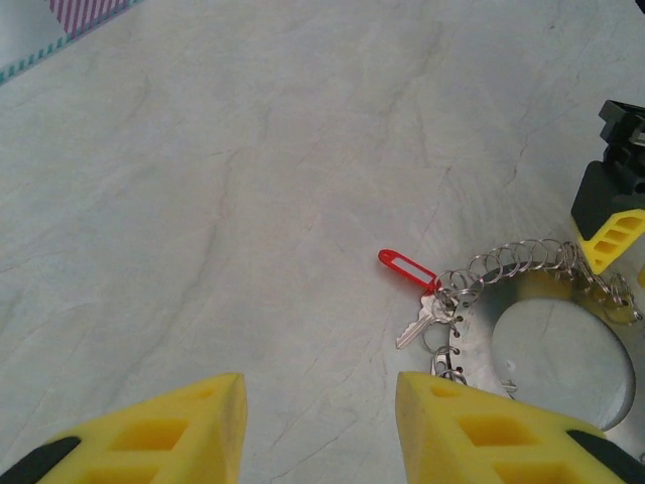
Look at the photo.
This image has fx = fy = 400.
The distance from the red-tagged key at (420, 321) to the spot at pixel (518, 350) is 0.065 m.
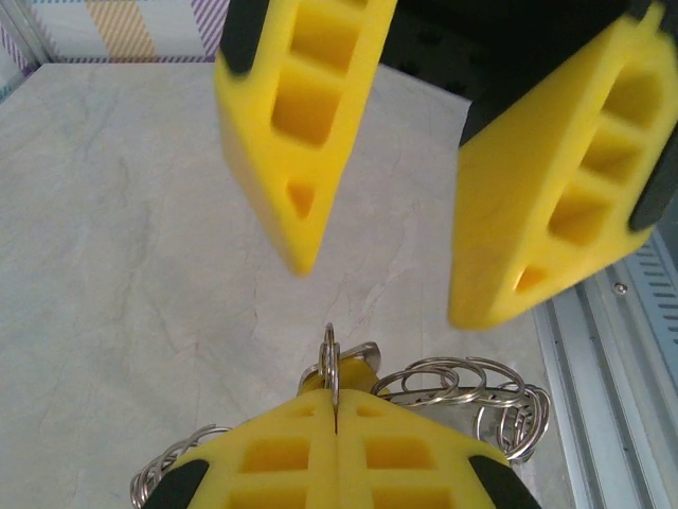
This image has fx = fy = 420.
The distance from the spot at pixel (207, 196) to the spot at pixel (328, 318) is 0.209 m.
